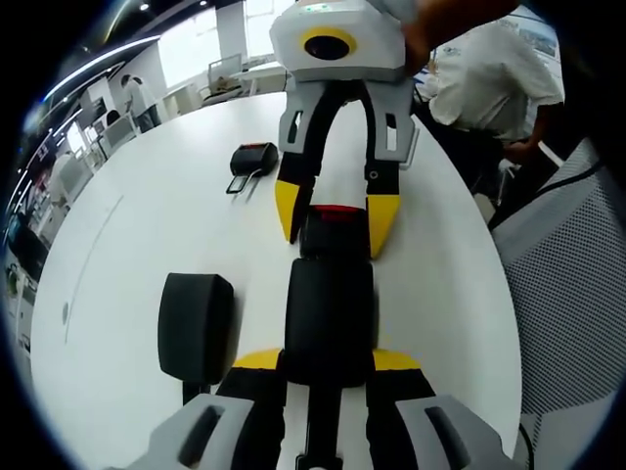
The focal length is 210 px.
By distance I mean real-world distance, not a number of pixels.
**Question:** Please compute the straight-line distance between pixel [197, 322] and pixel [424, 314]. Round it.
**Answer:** 16 cm.

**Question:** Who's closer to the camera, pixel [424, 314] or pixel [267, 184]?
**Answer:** Pixel [424, 314].

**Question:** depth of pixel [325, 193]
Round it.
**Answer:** 21 cm.

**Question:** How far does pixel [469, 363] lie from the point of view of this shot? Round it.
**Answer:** 11 cm.

